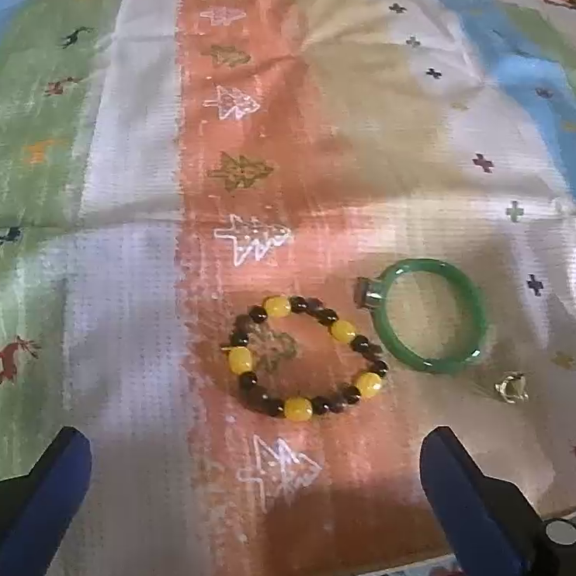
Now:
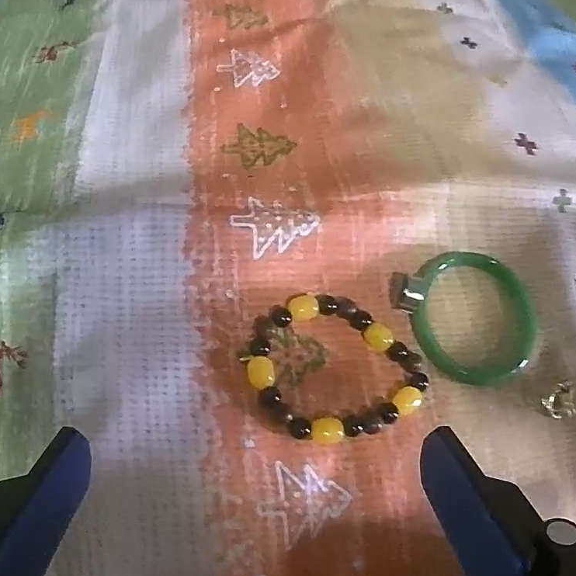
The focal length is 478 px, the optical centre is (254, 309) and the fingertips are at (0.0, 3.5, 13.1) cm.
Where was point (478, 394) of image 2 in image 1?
[434, 380]
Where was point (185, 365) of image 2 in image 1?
[176, 354]
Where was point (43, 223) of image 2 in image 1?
[55, 235]
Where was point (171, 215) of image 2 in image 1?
[164, 229]
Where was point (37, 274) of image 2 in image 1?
[50, 278]
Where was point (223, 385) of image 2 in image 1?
[208, 371]
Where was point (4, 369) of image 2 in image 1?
[19, 360]
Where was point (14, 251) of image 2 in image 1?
[29, 258]
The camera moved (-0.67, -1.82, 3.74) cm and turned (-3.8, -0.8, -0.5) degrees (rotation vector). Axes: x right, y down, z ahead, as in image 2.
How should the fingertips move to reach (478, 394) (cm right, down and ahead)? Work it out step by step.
Same point in image 1: (434, 380)
Lens distortion: too large to triangulate
Estimated depth ≈ 21.8 cm
Right of the camera ≈ 11.2 cm
Down from the camera ≈ 4.3 cm
From the fingertips = (right, down, depth) − fingertips = (11.2, 4.3, 21.8) − (0.0, 3.5, 13.1) = (11.2, 0.8, 8.7) cm
Is that point where the fingertips would close? no
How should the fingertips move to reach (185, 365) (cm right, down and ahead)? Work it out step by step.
Same point in image 1: (176, 354)
Lens distortion: small
With the camera's turn undone = (176, 354) rotated by (3.8, 0.8, 0.5) degrees = (183, 321)
Disparity in y = 321 − 365 = -44 px
Pixels from centre = 321 − 309 = 12 px
Depth = (focal length × move down − pixels from centre × move ahead) / disparity = (478 × (-1.82) − 12 × 3.74) / (-44) = (-869.96 − 44.88) / (-44) = -914.84 / (-44) = 20.8 cm
Right of the camera = (x − centre x) × depth / focal length = (185 − 254) × 20.8 / 478 = -3.0 cm
Down from the camera = (y − centre y) × depth / focal length = (365 − 309) × 20.8 / 478 = 2.4 cm
From the fingertips = (right, down, depth) − fingertips = (-3.0, 2.4, 20.8) − (0.0, 3.5, 13.1) = (-3.0, -1.1, 7.7) cm
Is that point where the fingertips would close? no
